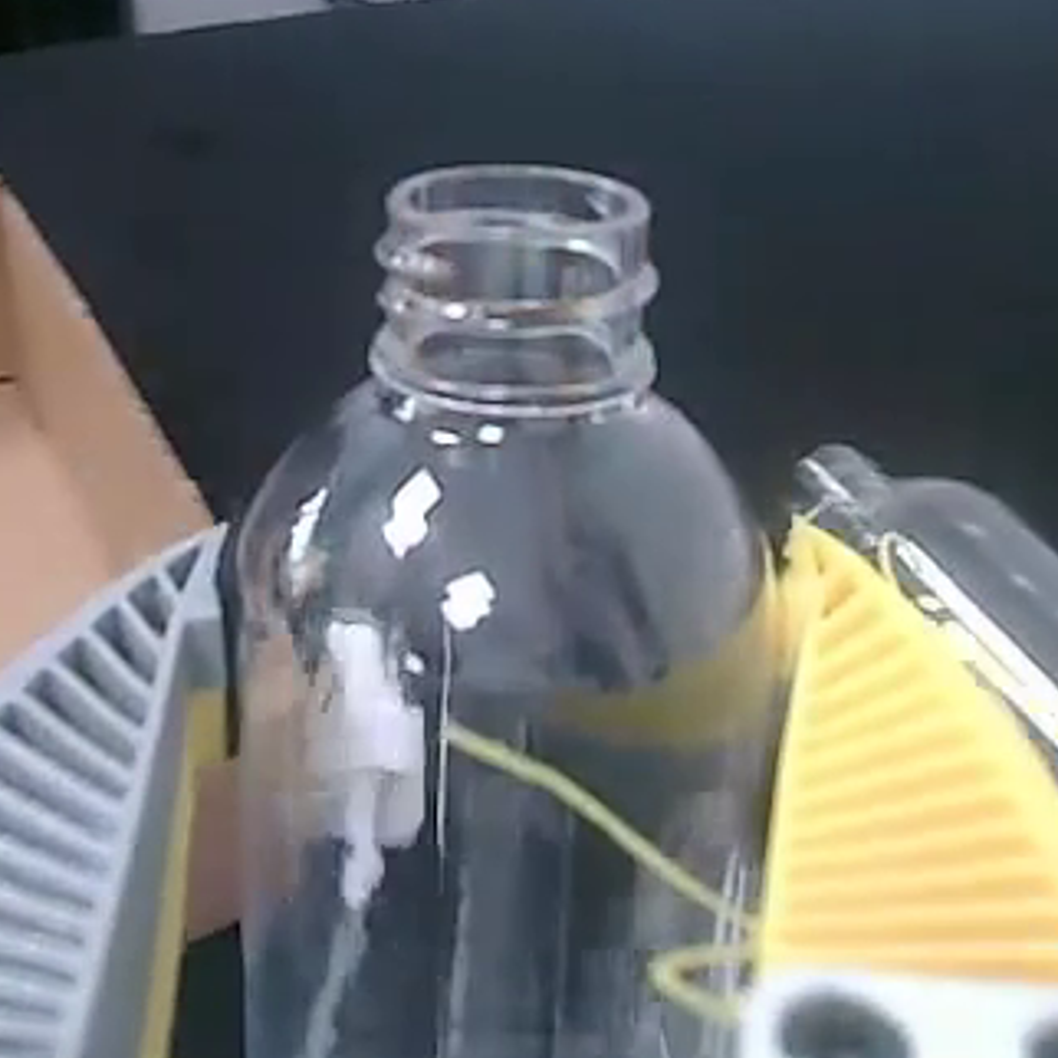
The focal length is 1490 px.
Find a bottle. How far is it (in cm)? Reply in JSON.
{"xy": [507, 570], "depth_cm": 10.7}
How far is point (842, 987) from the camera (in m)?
0.077
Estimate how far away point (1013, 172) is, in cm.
49.8
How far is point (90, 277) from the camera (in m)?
0.422
